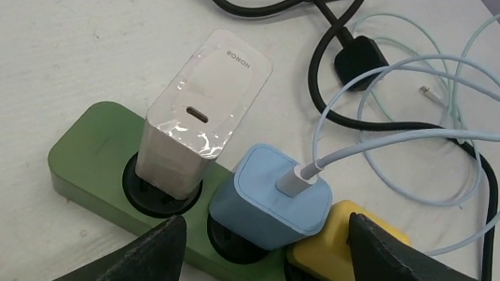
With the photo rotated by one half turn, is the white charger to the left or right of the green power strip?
left
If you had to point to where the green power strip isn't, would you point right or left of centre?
right
